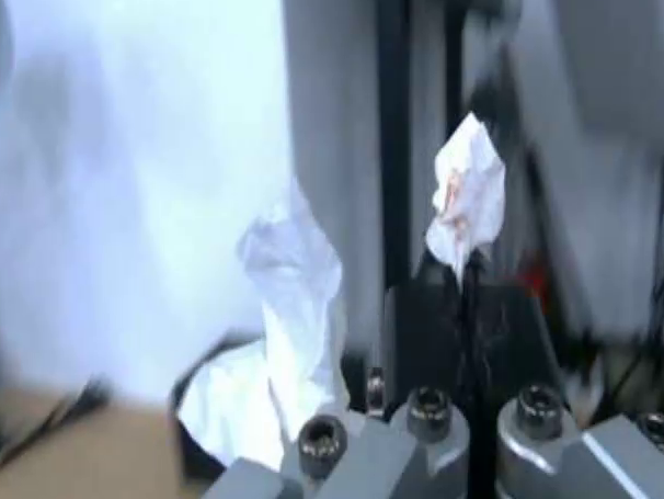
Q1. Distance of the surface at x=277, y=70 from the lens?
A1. 623 mm.

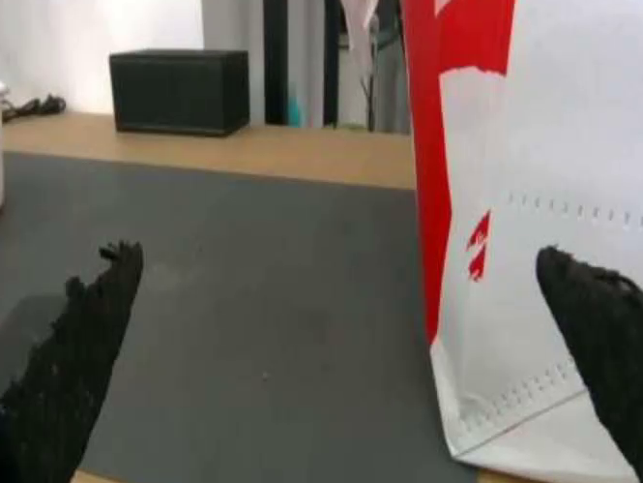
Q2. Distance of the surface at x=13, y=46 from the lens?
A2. 938 mm.

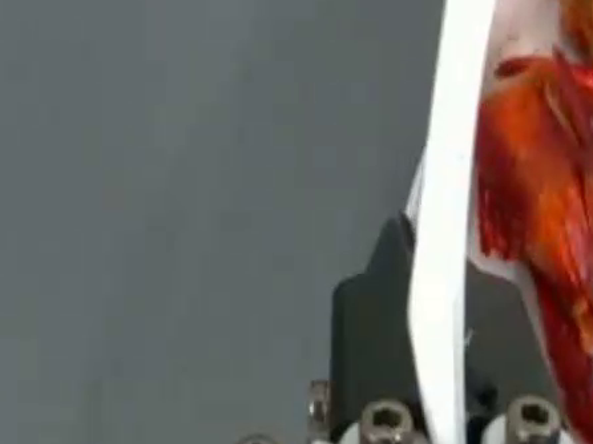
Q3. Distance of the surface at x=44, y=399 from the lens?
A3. 169 mm.

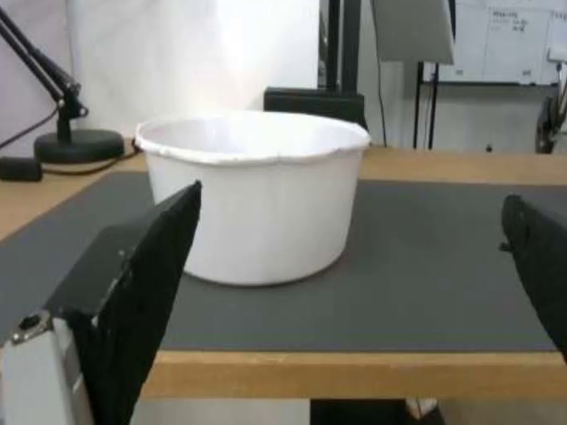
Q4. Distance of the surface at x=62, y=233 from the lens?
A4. 448 mm.

